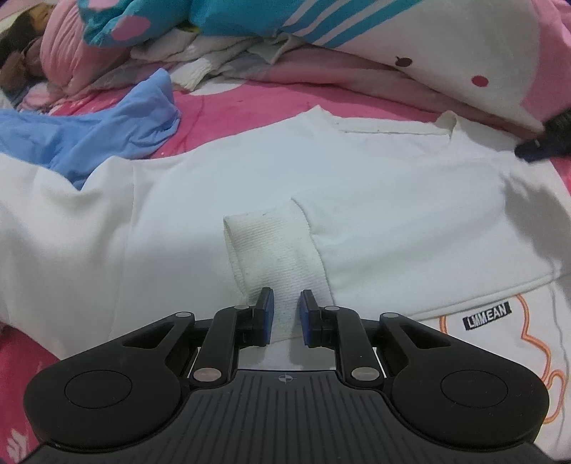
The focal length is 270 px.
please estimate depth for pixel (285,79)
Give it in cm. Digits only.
31.0
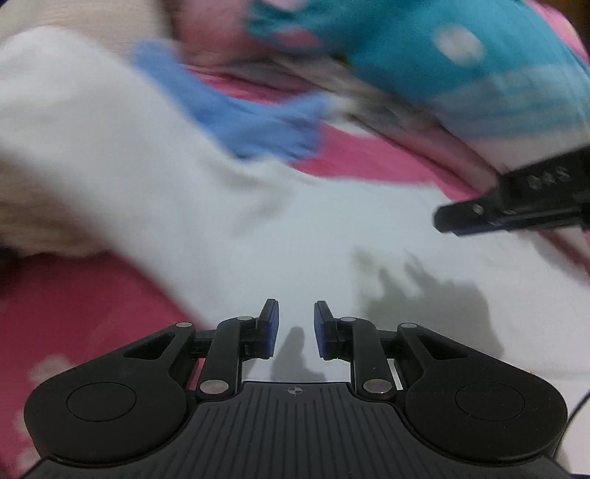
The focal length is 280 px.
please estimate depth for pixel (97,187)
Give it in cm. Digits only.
15.0
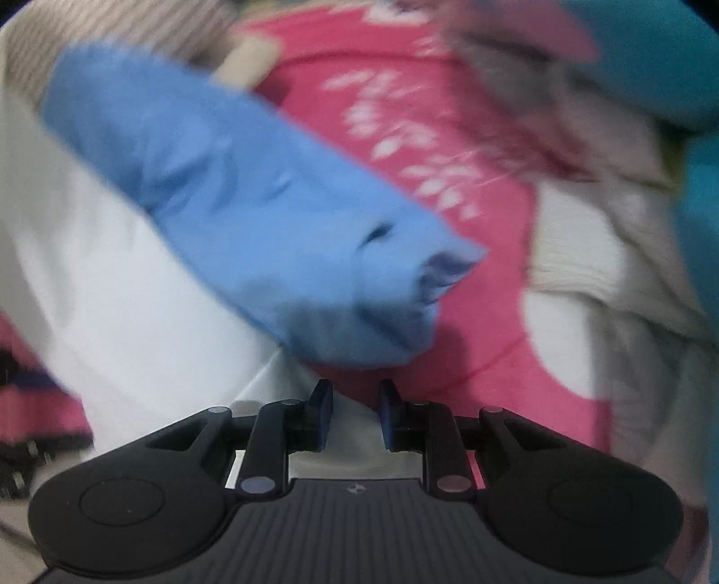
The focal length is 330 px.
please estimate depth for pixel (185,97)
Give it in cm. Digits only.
14.9
